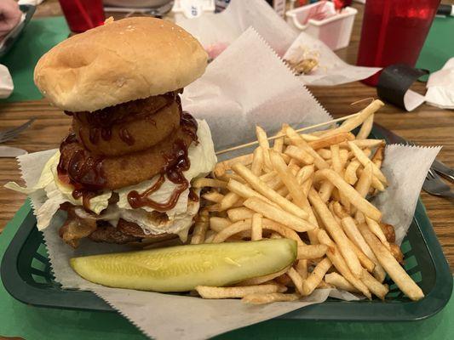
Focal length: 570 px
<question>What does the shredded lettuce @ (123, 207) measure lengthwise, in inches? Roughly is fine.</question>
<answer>It comes to about 5 inches.</answer>
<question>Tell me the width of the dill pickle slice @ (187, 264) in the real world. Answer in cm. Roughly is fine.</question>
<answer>Maybe 3 centimetres.</answer>
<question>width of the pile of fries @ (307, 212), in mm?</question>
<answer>134 millimetres</answer>
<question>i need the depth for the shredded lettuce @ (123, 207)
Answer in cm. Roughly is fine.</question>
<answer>That's 37 centimetres.</answer>
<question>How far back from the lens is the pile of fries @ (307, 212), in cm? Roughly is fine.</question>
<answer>About 37 centimetres from the camera.</answer>
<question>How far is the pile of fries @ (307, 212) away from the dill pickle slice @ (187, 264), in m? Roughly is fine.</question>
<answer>Just about 0.08 metres.</answer>
